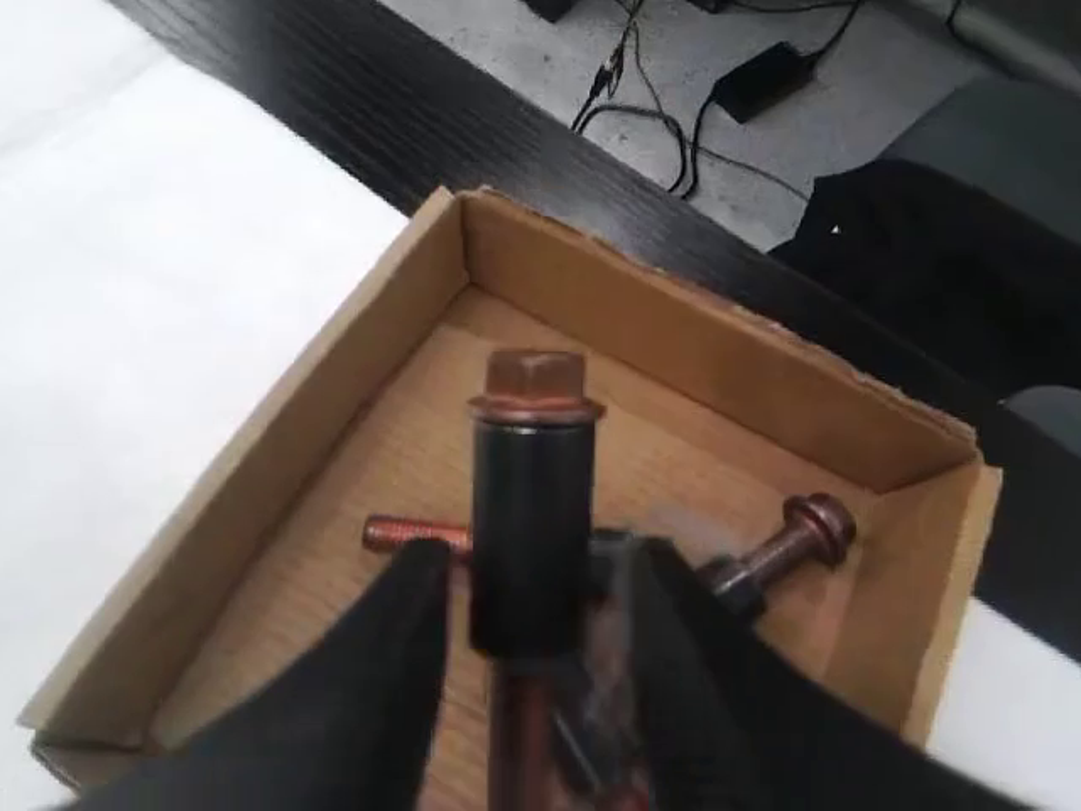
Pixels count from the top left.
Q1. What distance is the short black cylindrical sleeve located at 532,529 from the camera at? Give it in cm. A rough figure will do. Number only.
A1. 11

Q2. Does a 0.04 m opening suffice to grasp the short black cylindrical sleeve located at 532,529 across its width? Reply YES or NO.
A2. YES.

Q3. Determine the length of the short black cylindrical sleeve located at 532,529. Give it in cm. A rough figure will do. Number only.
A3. 3

